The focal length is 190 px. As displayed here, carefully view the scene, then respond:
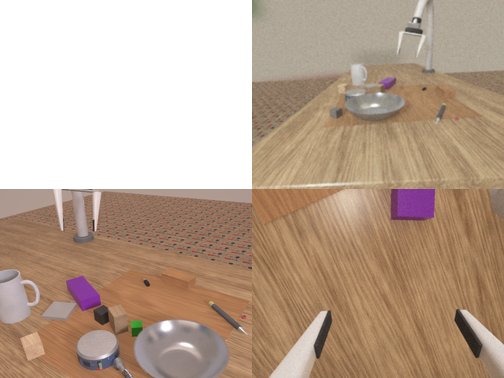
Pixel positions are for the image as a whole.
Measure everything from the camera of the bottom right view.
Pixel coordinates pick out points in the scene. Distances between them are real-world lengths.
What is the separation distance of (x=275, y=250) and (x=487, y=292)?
0.35m

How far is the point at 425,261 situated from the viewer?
29.6 centimetres

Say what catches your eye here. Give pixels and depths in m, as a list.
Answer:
- block (412, 190): 0.239 m

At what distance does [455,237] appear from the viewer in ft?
0.98

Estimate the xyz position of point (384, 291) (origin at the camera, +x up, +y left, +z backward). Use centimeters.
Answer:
(-1.3, -1.0, -29.1)

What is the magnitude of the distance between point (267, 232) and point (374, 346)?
0.23 m

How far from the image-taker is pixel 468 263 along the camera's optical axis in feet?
1.03

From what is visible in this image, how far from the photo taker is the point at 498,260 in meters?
0.33

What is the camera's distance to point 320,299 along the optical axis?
271mm

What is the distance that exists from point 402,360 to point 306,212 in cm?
27.3

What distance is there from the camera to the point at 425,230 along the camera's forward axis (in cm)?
28.7

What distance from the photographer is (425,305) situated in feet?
1.02

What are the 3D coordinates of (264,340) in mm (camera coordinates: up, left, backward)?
(-80, 160, -265)

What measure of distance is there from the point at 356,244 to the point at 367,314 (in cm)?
10.8

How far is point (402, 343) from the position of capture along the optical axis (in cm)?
31.4
